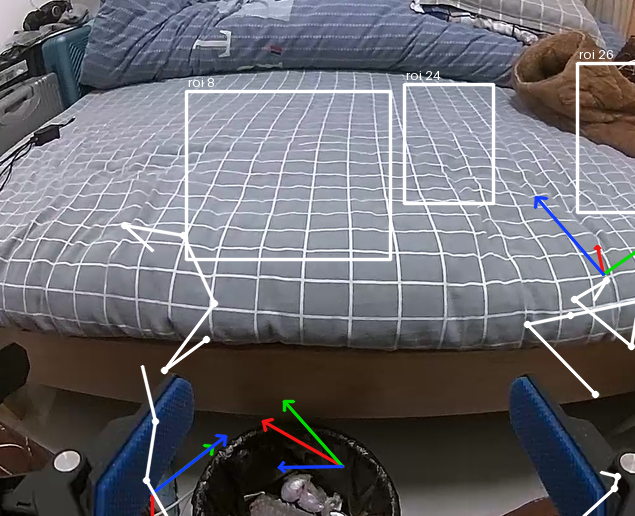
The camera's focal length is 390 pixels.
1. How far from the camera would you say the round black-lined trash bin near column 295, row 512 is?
Roughly 529 mm.
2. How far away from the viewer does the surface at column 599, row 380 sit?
485 mm.
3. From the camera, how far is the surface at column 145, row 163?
The camera is 631 mm from the surface at column 145, row 163.
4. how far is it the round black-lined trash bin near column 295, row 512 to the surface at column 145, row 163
I'd say 629 mm.
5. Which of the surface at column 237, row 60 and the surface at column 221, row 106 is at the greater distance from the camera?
It would be the surface at column 237, row 60.
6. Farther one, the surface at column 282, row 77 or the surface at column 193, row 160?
The surface at column 282, row 77.
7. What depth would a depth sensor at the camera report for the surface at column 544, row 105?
The surface at column 544, row 105 sits about 790 mm away.
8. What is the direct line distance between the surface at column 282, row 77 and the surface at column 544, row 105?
They're about 723 mm apart.
